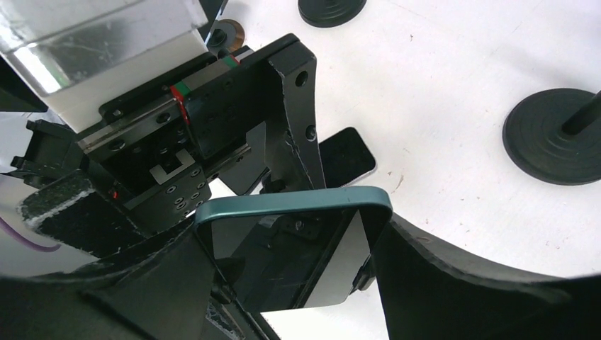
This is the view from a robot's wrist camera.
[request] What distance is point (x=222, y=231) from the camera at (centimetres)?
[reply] 10.9 cm
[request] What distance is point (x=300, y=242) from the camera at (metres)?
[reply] 0.119 m
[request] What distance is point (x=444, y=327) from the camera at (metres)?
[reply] 0.074 m
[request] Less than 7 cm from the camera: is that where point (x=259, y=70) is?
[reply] no
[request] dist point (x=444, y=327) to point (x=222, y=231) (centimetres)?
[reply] 7.4 cm
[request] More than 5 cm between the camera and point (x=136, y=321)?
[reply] yes
